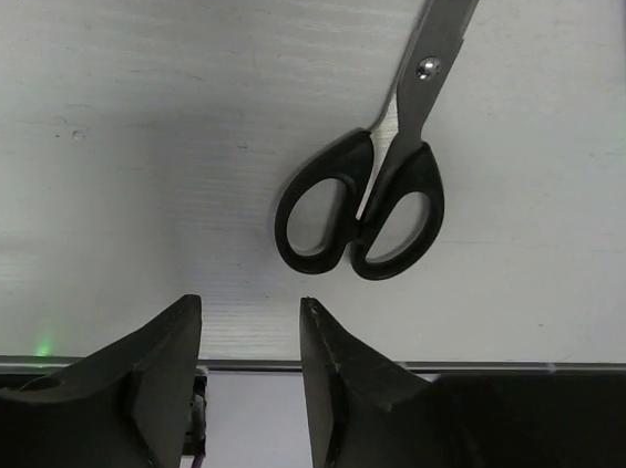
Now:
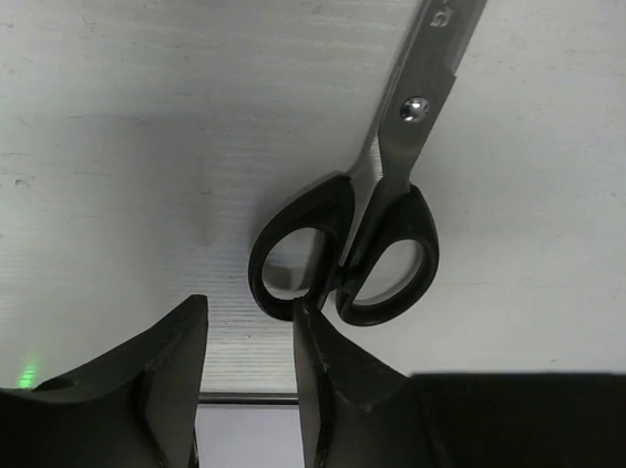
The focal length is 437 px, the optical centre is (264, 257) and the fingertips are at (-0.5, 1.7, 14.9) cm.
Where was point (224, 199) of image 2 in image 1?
[257, 154]
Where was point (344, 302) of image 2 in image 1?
[358, 255]
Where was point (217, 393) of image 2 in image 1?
[231, 361]
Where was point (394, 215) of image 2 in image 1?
[407, 168]
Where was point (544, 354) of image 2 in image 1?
[533, 317]
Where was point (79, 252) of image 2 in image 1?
[118, 207]
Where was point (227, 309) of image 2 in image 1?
[250, 266]
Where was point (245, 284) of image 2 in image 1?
[270, 239]
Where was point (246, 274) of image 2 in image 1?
[272, 230]
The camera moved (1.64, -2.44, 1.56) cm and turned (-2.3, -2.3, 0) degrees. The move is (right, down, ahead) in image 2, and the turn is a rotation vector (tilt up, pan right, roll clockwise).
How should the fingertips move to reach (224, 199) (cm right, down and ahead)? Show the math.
In image 1: (257, 154)
Lens distortion: small
Without the rotation = (257, 154) rotated by (2.3, 2.3, 0) degrees = (275, 135)
Shift in y = 135 − 199 = -64 px
Pixels from centre = 135 − 257 = -122 px
Depth = (focal length × move down − pixels from centre × move ahead) ÷ shift = (437 × (-2.44) − (-122) × 1.56) ÷ (-64) = (-1066.28 − (-190.32)) ÷ (-64) = -875.96 ÷ (-64) = 13.7 cm
Right of the camera = (x − centre x) × depth ÷ focal length = (224 − 264) × 13.7 ÷ 437 = -1.3 cm
Down from the camera = (y − centre y) × depth ÷ focal length = (199 − 257) × 13.7 ÷ 437 = -1.8 cm
Offset = (right, down, depth) − fingertips = (-1.3, -1.8, 13.7) − (-0.5, 1.7, 14.9) = (-0.8, -3.5, -1.2) cm
Would closing now pinch that exact spot? no
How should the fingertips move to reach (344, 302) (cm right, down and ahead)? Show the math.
In image 1: (358, 255)
Lens distortion: small
Without the rotation = (358, 255) rotated by (2.3, 2.3, 0) degrees = (377, 237)
Shift in y = 237 − 302 = -65 px
Pixels from centre = 237 − 257 = -20 px
Depth = (focal length × move down − pixels from centre × move ahead) ÷ shift = (437 × (-2.44) − (-20) × 1.56) ÷ (-65) = (-1066.28 − (-31.2)) ÷ (-65) = -1035.08 ÷ (-65) = 15.9 cm
Right of the camera = (x − centre x) × depth ÷ focal length = (344 − 264) × 15.9 ÷ 437 = 2.9 cm
Down from the camera = (y − centre y) × depth ÷ focal length = (302 − 257) × 15.9 ÷ 437 = 1.6 cm
Offset = (right, down, depth) − fingertips = (2.9, 1.6, 15.9) − (-0.5, 1.7, 14.9) = (3.4, -0.1, 1.0) cm
Would closing now pinch that exact spot? maybe
